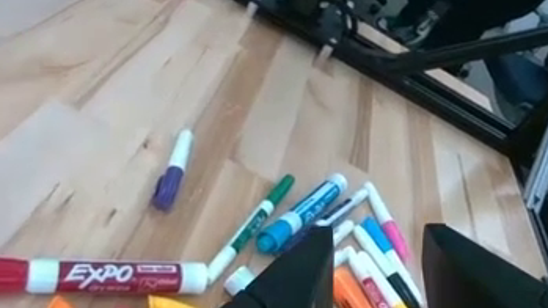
In a swap of the blue marker at [306, 211] and the green marker at [223, 260], is the green marker at [223, 260]'s trip across the image toward the left or right?
Answer: right
If the aim is to nudge the green marker at [223, 260] so it ends up further from the blue marker at [306, 211], should the gripper contact the green marker at [223, 260] on its right or left side from the camera's perspective?
Answer: right
Would the green marker at [223, 260] have a bigger row number than the blue marker at [306, 211] in an image array where row 0 is the top?
Answer: yes
Viewing this photo on a small screen that starts at the top and scrolls down, which of the green marker at [223, 260] or the blue marker at [306, 211] comes into view last?
Answer: the green marker
